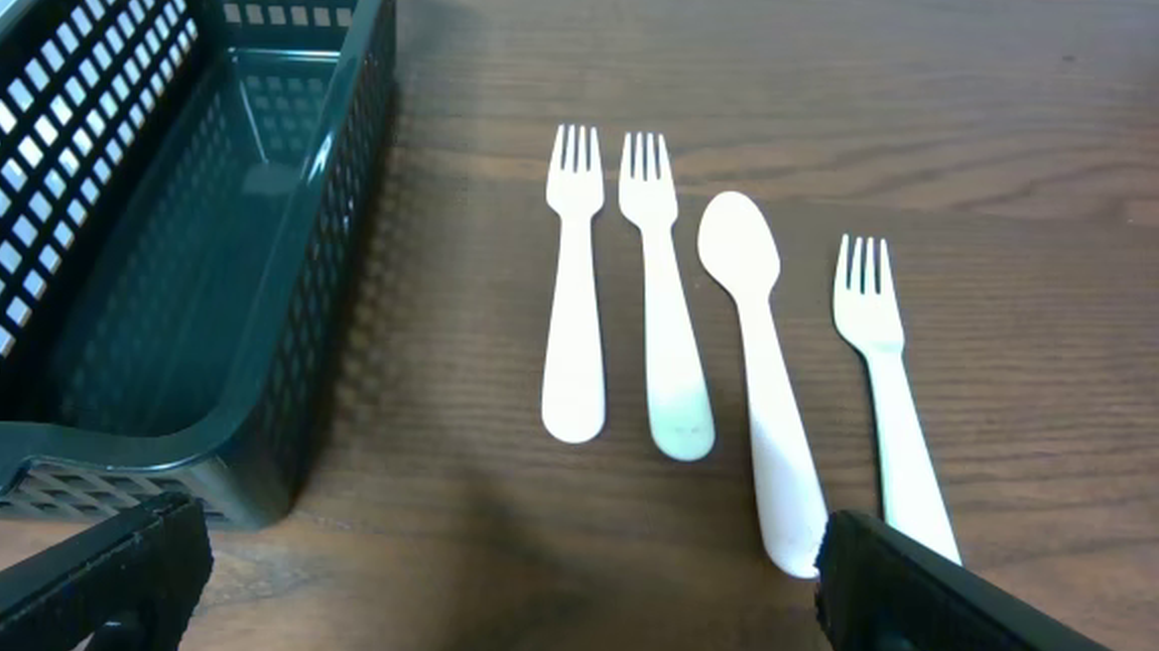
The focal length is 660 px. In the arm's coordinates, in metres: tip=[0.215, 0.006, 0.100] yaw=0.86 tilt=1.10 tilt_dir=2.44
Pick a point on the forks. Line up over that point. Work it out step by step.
Forks: at (573, 313)
Spot straight below the gripper: below the image
Error right in the image ≈ 0.024 m
Error up in the image ≈ 0.130 m
Image right, in the arm's axes = (cos(yaw), sin(yaw)) = (cos(0.86), sin(0.86)) = (0.652, 0.758)
Image up, in the arm's axes = (-sin(yaw), cos(yaw)) = (-0.758, 0.652)
Move = error right × image right + error up × image up = 0.024 × (0.652, 0.758) + 0.130 × (-0.758, 0.652) = (-0.083, 0.103) m
New position = tip + move = (0.215, 0.006) + (-0.083, 0.103) = (0.132, 0.109) m
Distance to move = √((-0.083)² + 0.103²) = 0.132 m
Already lined up (within 0.02 m)? 0.132 ≥ 0.02, so no
